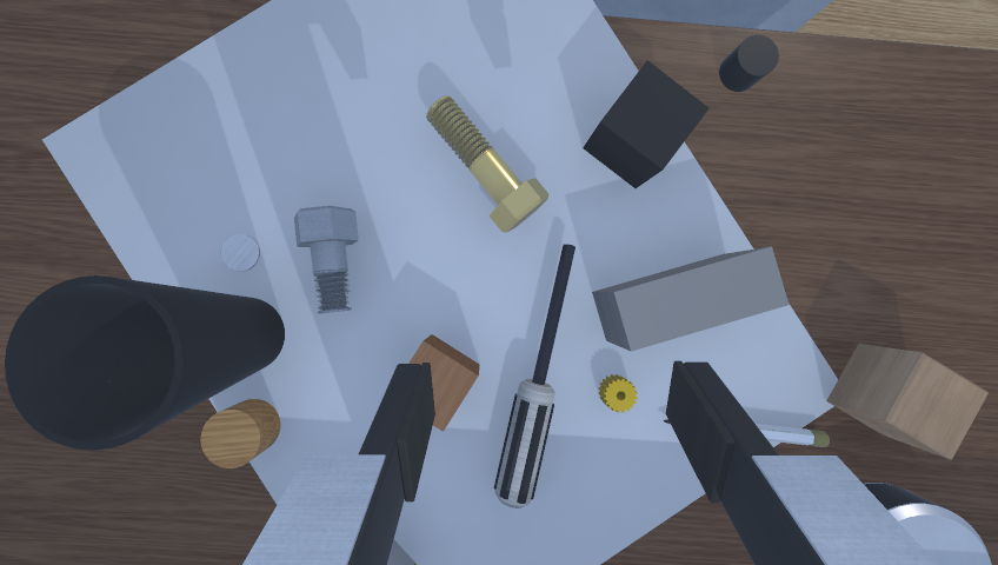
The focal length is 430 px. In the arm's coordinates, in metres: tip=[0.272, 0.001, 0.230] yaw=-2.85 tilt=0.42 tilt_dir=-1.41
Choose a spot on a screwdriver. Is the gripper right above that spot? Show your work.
Screwdriver: pixel (532, 409)
Going straight down, the gripper lands at: (519, 339)
Gap right in the image ≈ 0.006 m
Gap up in the image ≈ -0.037 m
Image right, in the arm's axes = (cos(yaw), sin(yaw)) = (cos(-2.85), sin(-2.85)) = (-0.958, -0.287)
Image up, in the arm's axes = (-sin(yaw), cos(yaw)) = (0.287, -0.958)
Move = gap right × image right + gap up × image up = 0.006 × (-0.958, -0.287) + (-0.037) × (0.287, -0.958) = (-0.016, 0.034) m
Target = tip + move = (0.272, 0.001) + (-0.016, 0.034) = (0.256, 0.035) m
Distance to move = √((-0.016)² + 0.034²) = 0.038 m
Lined up (within 0.02 m)? 0.038 ≥ 0.02, so no
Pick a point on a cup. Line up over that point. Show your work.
Cup: pixel (122, 356)
Going straight down, the gripper lands at: (519, 339)
Gap right in the image ≈ -0.192 m
Gap up in the image ≈ 0.002 m
Image right, in the arm's axes = (cos(yaw), sin(yaw)) = (cos(-2.85), sin(-2.85)) = (-0.958, -0.287)
Image up, in the arm's axes = (-sin(yaw), cos(yaw)) = (0.287, -0.958)
Move = gap right × image right + gap up × image up = -0.192 × (-0.958, -0.287) + 0.002 × (0.287, -0.958) = (0.185, 0.053) m
Target = tip + move = (0.272, 0.001) + (0.185, 0.053) = (0.457, 0.054) m
Distance to move = √(0.185² + 0.053²) = 0.192 m
Lined up before the move (within 0.02 m)? 0.192 ≥ 0.02, so no
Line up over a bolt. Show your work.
Bolt: pixel (486, 166)
Going straight down, the gripper lands at: (519, 339)
Gap right in the image ≈ -0.019 m
Gap up in the image ≈ 0.102 m
Image right, in the arm's axes = (cos(yaw), sin(yaw)) = (cos(-2.85), sin(-2.85)) = (-0.958, -0.287)
Image up, in the arm's axes = (-sin(yaw), cos(yaw)) = (0.287, -0.958)
Move = gap right × image right + gap up × image up = -0.019 × (-0.958, -0.287) + 0.102 × (0.287, -0.958) = (0.047, -0.092) m
Target = tip + move = (0.272, 0.001) + (0.047, -0.092) = (0.319, -0.091) m
Distance to move = √(0.047² + (-0.092)²) = 0.103 m
Lined up before the move (within 0.02 m)? 0.103 ≥ 0.02, so no
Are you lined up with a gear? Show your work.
Gear: pixel (619, 399)
Going straight down, the gripper lands at: (519, 339)
Gap right in the image ≈ 0.059 m
Gap up in the image ≈ -0.036 m
Image right, in the arm's axes = (cos(yaw), sin(yaw)) = (cos(-2.85), sin(-2.85)) = (-0.958, -0.287)
Image up, in the arm's axes = (-sin(yaw), cos(yaw)) = (0.287, -0.958)
Move = gap right × image right + gap up × image up = 0.059 × (-0.958, -0.287) + (-0.036) × (0.287, -0.958) = (-0.067, 0.018) m
Target = tip + move = (0.272, 0.001) + (-0.067, 0.018) = (0.205, 0.019) m
Distance to move = √((-0.067)² + 0.018²) = 0.069 m
Lined up (within 0.02 m)? 0.069 ≥ 0.02, so no
